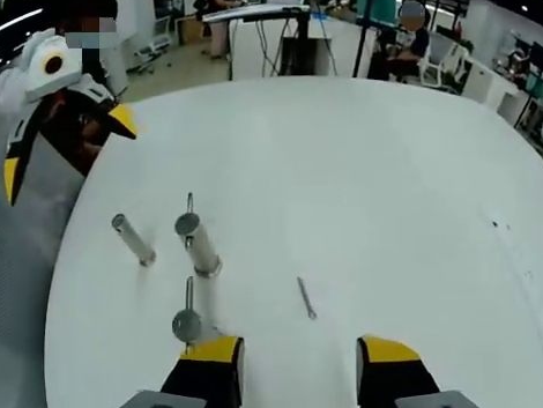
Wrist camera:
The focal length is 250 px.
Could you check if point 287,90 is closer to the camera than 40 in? yes
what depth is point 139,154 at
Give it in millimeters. 336 mm
